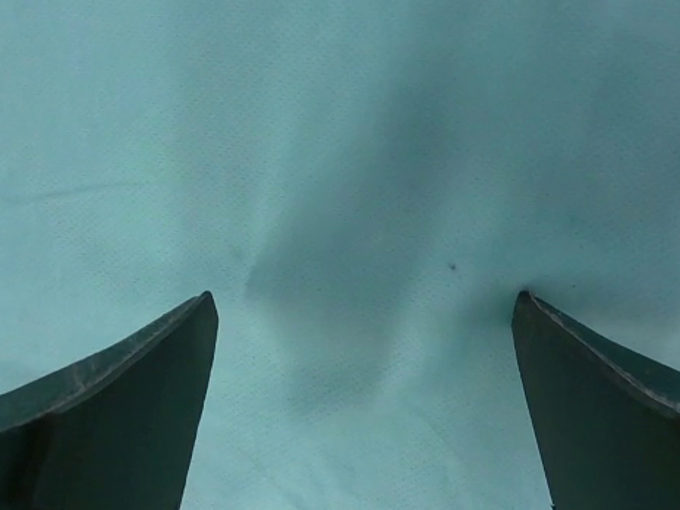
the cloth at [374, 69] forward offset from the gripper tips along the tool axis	48 millimeters
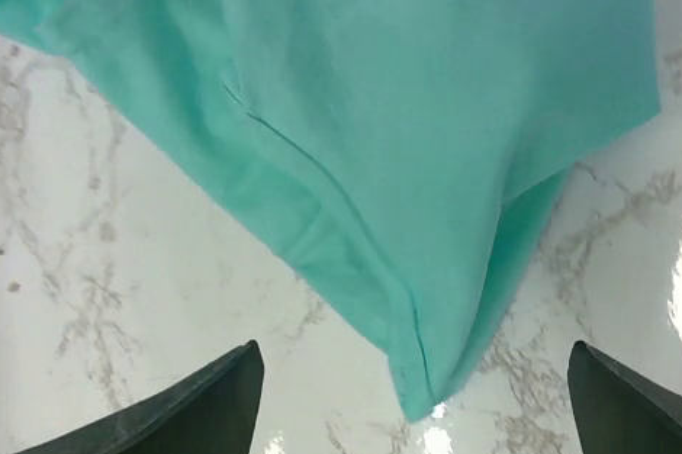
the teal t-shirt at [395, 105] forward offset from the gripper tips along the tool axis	110 millimeters
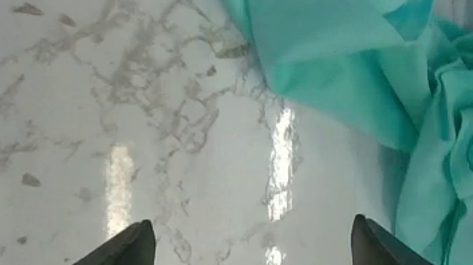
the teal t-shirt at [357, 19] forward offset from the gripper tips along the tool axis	181 millimeters
